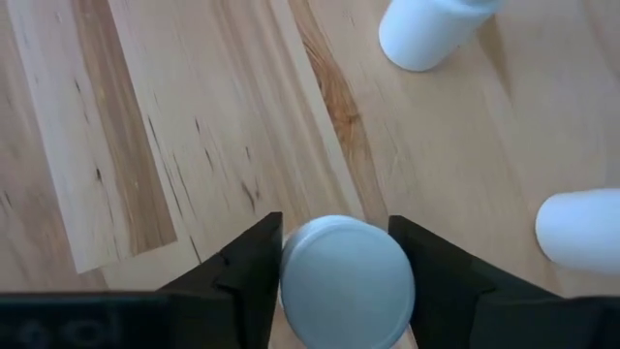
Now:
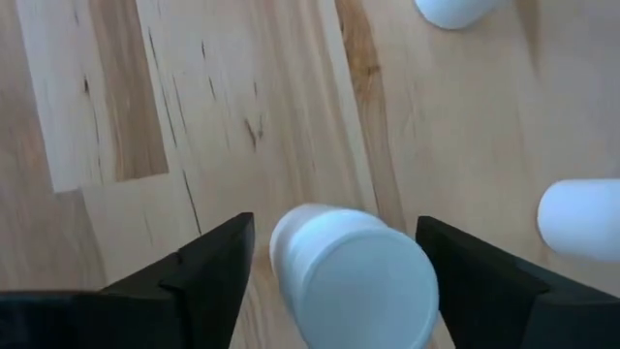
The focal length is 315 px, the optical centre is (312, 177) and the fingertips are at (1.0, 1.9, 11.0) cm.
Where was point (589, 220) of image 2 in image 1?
[585, 232]
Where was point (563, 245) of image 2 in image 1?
[565, 259]
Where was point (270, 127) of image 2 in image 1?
[266, 186]
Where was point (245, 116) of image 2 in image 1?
[242, 180]
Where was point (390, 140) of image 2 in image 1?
[380, 181]
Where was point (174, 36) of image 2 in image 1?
[171, 118]
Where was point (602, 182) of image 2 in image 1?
[598, 193]
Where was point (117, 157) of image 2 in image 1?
[131, 234]
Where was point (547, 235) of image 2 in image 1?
[548, 249]
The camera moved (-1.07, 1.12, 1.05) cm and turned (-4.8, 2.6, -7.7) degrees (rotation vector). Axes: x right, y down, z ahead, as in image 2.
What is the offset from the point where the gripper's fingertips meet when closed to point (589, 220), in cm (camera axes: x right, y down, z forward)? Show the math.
Same point in image 1: (585, 232)
Lens distortion: small
Corrected for the turn = (585, 232) rotated by (4.8, -2.6, 7.7) degrees = (550, 237)
Parallax in x = 550 − 589 = -39 px
Pixels from centre = 550 − 312 = 238 px
Depth = (focal length × move right − pixels from centre × move ahead) / parallax = (315 × (-1.07) − 238 × 1.05) / (-39) = (-337.05 − 249.9) / (-39) = -586.95 / (-39) = 15.1 cm
Right of the camera ≈ 13.5 cm
Down from the camera ≈ 2.1 cm
From the fingertips = (right, down, depth) − fingertips = (13.5, 2.1, 15.1) − (1.0, 1.9, 11.0) = (12.5, 0.2, 4.1) cm
Between the fingers? no
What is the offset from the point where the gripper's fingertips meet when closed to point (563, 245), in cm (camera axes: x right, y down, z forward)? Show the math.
Same point in image 1: (565, 259)
Lens distortion: small
Corrected for the turn = (565, 259) rotated by (4.8, -2.6, 7.7) degrees = (527, 259)
Parallax in x = 527 − 563 = -36 px
Pixels from centre = 527 − 312 = 215 px
Depth = (focal length × move right − pixels from centre × move ahead) / parallax = (315 × (-1.07) − 215 × 1.05) / (-36) = (-337.05 − 225.75) / (-36) = -562.8 / (-36) = 15.6 cm
Right of the camera ≈ 12.6 cm
Down from the camera ≈ 3.4 cm
From the fingertips = (right, down, depth) − fingertips = (12.6, 3.4, 15.6) − (1.0, 1.9, 11.0) = (11.6, 1.5, 4.6) cm
Between the fingers? no
